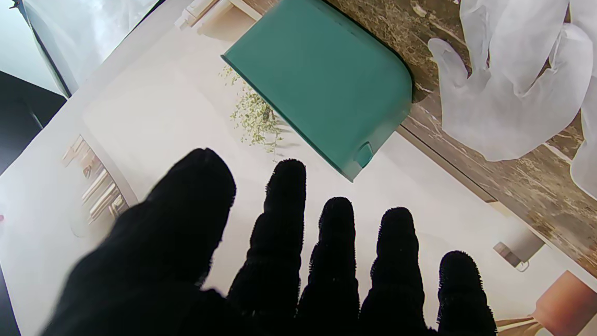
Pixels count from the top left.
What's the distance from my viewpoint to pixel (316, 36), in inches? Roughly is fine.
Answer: about 14 inches
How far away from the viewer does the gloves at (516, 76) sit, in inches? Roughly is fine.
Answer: about 7 inches
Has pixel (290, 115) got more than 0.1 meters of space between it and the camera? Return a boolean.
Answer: true
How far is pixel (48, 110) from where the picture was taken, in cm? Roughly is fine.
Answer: about 289 centimeters
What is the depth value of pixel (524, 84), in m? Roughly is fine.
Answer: about 0.19 meters
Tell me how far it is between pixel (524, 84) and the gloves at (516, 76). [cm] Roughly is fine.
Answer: about 1 centimeter
